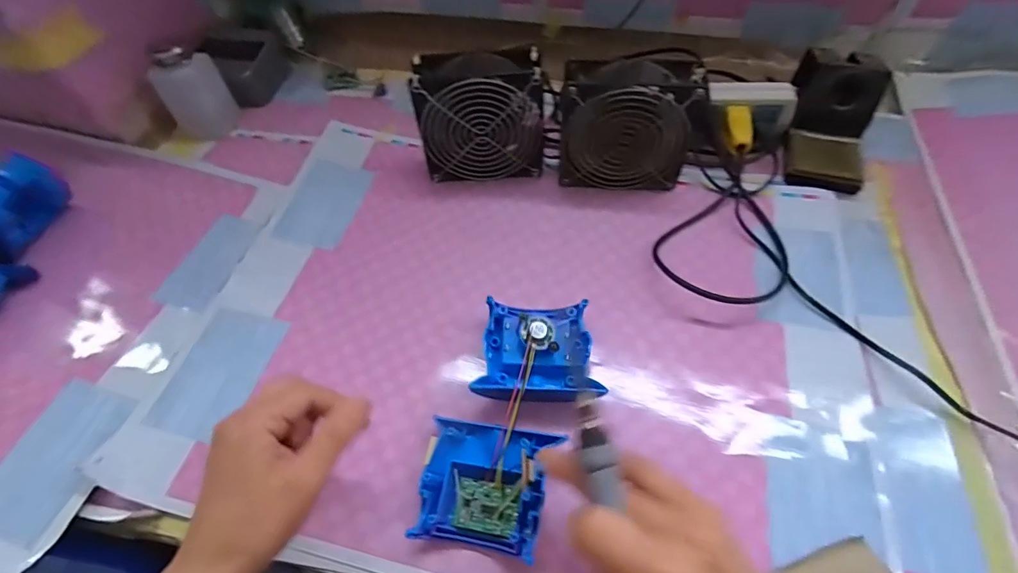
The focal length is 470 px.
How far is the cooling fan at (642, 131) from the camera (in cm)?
45.1
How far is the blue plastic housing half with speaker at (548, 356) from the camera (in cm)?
36.8
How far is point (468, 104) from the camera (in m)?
0.44
